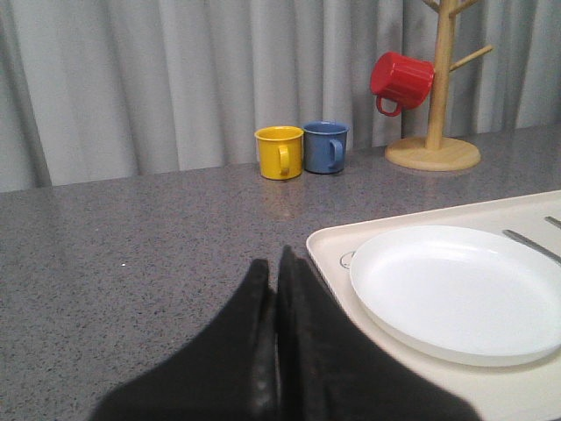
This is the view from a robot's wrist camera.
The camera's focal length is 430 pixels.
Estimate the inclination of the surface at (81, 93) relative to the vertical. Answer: approx. 1°
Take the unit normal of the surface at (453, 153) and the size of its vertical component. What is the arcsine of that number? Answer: approx. 88°
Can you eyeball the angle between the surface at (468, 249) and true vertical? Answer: approx. 62°
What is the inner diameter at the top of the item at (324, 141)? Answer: approx. 6.9 centimetres
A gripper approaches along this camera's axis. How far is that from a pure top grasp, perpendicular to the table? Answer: approx. 65°
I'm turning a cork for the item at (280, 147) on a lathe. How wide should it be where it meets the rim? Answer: approx. 6.8 centimetres
